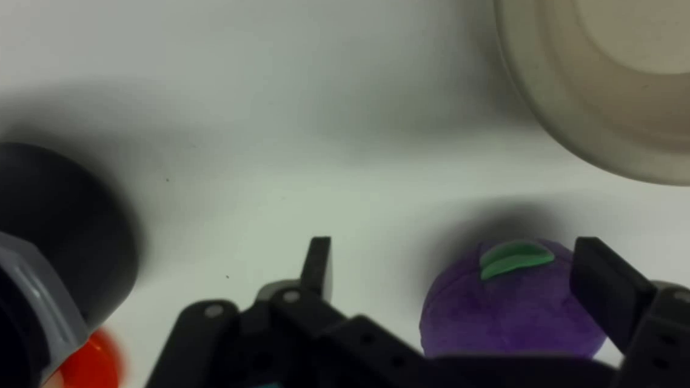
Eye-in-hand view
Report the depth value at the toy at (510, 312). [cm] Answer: Close to 17.6 centimetres.
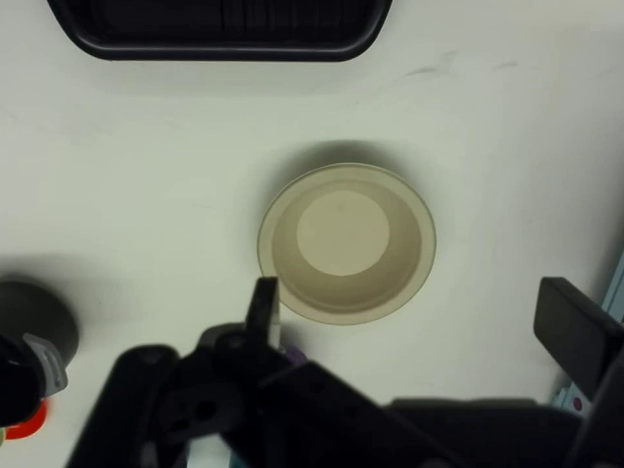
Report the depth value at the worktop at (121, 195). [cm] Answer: Close to 43.2 centimetres.
